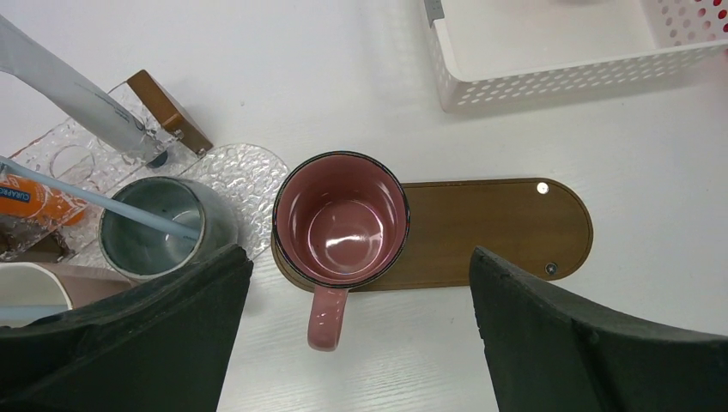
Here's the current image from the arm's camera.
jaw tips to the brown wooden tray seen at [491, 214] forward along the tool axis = 143 mm
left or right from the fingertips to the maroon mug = Left
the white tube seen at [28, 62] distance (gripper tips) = 233 mm
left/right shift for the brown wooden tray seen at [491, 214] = 121 mm to the right
